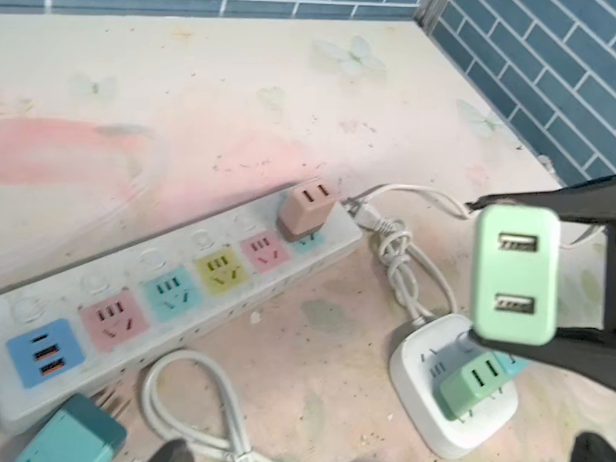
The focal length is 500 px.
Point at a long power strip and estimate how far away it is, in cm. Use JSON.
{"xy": [60, 335], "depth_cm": 32.3}
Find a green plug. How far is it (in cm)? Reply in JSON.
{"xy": [518, 233], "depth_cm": 16.3}
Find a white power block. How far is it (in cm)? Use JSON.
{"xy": [439, 347], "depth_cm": 44.0}
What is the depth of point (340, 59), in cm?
72.7
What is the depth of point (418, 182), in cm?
62.2
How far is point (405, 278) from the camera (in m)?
0.51
